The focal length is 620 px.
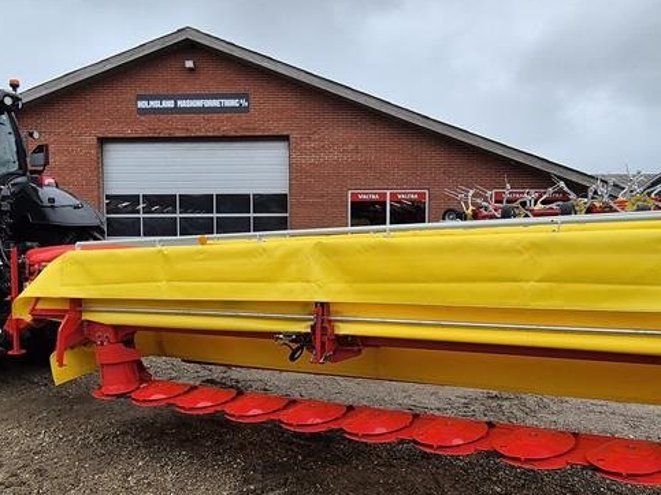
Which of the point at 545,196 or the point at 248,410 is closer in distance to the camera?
the point at 248,410

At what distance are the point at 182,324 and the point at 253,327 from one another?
390 mm

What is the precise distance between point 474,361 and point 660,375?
65 cm

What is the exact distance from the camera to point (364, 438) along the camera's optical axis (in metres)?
2.32

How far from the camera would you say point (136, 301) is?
2852mm

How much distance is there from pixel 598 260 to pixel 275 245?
1.12m

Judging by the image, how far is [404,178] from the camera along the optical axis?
1355 cm

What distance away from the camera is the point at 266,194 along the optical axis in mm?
13529

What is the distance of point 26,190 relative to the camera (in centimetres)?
471

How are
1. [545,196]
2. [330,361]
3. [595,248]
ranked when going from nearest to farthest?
[595,248]
[330,361]
[545,196]

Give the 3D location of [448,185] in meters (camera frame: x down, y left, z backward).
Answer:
(-1.32, -2.47, -13.56)

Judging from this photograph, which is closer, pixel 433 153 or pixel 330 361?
pixel 330 361

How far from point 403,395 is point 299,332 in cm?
205

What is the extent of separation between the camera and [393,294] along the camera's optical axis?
223 cm

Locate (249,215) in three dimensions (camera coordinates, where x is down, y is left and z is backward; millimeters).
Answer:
(-701, 1805, -13551)

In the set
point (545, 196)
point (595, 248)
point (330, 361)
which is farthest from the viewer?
point (545, 196)

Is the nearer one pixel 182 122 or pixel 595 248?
pixel 595 248

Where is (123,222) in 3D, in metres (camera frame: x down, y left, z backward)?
(-0.55, 4.56, -13.28)

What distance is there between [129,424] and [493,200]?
439 inches

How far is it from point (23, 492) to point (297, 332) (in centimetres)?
149

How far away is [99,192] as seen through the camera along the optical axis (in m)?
13.1

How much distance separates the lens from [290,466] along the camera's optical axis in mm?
2989

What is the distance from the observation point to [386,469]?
9.71ft
